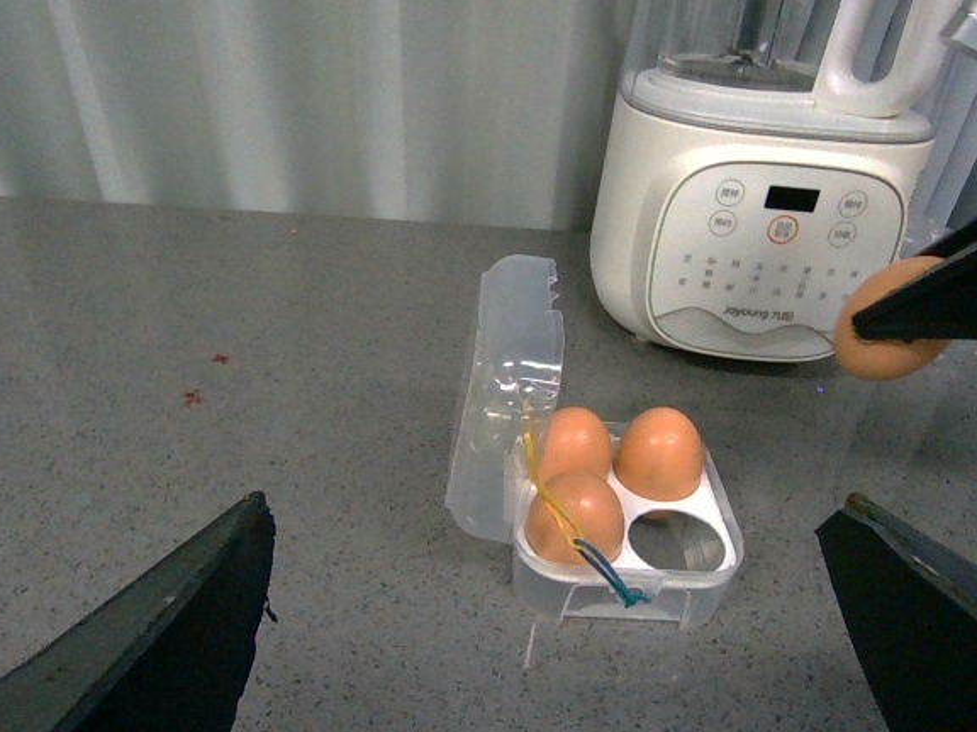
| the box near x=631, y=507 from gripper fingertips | 215 millimetres |
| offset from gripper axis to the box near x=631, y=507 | 56 millimetres right, then 135 millimetres down |
